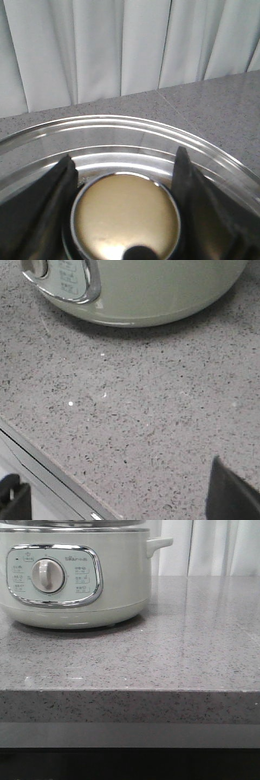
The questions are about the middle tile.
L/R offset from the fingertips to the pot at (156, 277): 3.3 centimetres to the right.
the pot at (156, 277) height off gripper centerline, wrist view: 6.1 centimetres up.
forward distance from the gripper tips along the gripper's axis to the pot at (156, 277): 21.2 centimetres.
